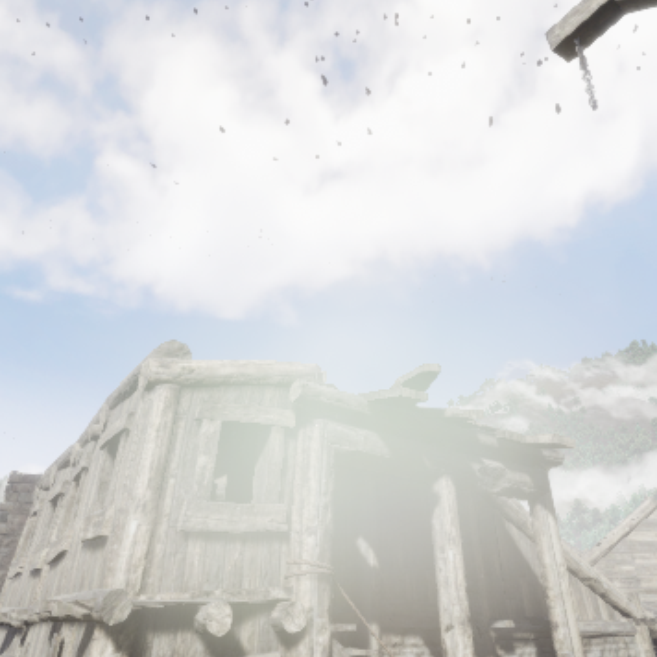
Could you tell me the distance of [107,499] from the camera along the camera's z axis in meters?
7.28

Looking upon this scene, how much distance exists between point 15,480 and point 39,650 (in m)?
19.7

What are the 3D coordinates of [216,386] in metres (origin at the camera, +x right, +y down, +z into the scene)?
(-1.42, 0.75, 7.76)

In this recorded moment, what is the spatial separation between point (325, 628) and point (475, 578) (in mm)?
5120

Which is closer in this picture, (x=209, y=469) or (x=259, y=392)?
(x=209, y=469)

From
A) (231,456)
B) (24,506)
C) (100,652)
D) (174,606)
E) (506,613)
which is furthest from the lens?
(24,506)

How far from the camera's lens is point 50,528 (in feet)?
35.3

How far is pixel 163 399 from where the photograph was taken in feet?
23.8

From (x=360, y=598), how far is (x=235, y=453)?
313 cm

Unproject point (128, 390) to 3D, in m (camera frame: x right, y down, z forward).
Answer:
(-2.74, 0.85, 8.36)

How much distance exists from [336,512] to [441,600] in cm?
253

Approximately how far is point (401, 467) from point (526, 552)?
5461 millimetres

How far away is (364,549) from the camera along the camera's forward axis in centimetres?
1014

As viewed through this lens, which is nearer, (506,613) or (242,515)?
(242,515)

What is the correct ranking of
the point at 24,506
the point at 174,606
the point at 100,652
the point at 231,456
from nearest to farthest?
the point at 100,652
the point at 174,606
the point at 231,456
the point at 24,506

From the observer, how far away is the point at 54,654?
23.1 ft

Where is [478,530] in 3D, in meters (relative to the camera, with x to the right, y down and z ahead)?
(3.02, 4.01, 11.79)

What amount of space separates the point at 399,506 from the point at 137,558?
568cm

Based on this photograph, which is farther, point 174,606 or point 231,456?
point 231,456

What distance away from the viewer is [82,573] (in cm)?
764

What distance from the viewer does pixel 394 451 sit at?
8.51m

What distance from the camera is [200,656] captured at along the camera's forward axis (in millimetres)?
6465

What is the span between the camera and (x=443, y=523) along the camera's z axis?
28.3 ft
